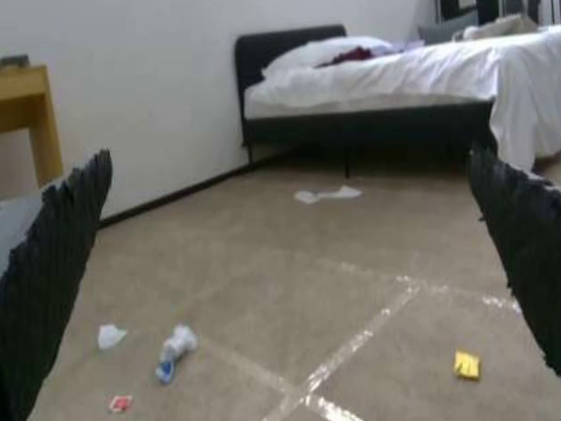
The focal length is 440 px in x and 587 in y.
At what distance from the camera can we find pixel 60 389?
1.260 m

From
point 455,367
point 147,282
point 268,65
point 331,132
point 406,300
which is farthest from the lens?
point 268,65

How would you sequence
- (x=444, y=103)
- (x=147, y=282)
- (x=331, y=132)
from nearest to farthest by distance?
(x=147, y=282) → (x=444, y=103) → (x=331, y=132)

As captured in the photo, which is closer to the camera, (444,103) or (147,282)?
(147,282)

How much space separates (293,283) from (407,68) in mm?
1316

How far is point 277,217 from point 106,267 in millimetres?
892

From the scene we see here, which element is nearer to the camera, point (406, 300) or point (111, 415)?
point (111, 415)

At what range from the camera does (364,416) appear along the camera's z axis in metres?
0.997

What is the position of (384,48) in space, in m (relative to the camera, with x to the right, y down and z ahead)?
(0.769, -0.907, 3.225)

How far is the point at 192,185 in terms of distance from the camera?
10.313 ft

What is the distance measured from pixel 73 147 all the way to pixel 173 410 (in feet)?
6.111

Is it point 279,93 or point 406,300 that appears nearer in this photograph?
point 406,300

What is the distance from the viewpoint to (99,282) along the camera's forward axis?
1929 mm

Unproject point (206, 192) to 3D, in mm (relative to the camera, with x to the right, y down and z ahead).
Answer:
(-530, -99, 3115)

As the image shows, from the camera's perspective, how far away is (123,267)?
6.779 ft

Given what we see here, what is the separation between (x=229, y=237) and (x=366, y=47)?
1.640m

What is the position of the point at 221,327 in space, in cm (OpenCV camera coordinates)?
(-19.2, 28.3, 143.7)

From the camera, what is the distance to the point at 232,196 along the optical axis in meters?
2.941

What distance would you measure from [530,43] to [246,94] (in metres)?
1.935

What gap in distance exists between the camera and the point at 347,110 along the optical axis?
275.2 centimetres

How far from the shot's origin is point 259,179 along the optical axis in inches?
127.77

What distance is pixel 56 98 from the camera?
8.097 ft

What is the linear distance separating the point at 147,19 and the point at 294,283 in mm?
1941
